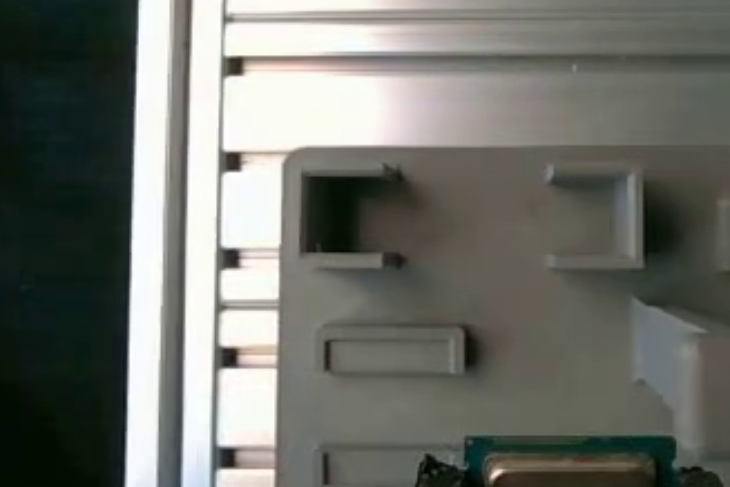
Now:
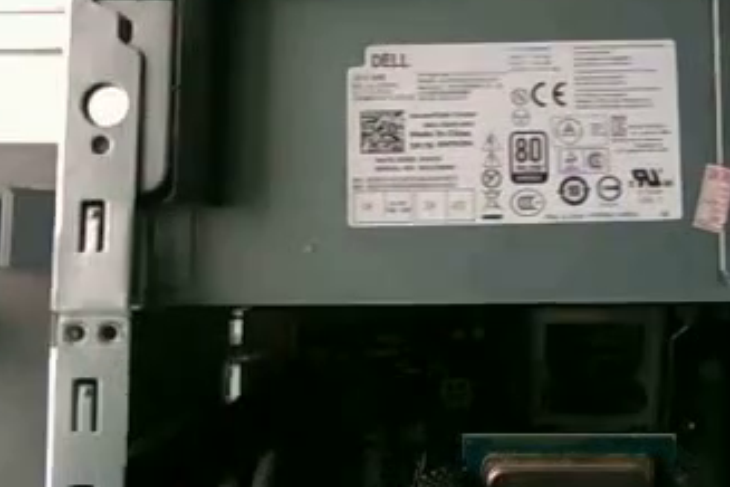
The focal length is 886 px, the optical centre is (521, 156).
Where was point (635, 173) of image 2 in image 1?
out of view
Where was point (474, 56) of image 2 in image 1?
out of view
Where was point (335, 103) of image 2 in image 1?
out of view
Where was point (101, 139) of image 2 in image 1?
out of view
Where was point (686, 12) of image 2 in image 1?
out of view
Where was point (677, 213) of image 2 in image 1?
out of view
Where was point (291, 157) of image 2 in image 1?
out of view
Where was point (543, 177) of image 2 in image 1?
out of view
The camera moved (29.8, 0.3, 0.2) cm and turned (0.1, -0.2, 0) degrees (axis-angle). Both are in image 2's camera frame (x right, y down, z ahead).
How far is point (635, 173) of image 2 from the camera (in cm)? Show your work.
In image 1: out of view, so can't triangulate
Depth by eye: about 20.7 cm
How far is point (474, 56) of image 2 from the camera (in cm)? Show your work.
In image 1: out of view, so can't triangulate
Depth by eye: about 20.9 cm
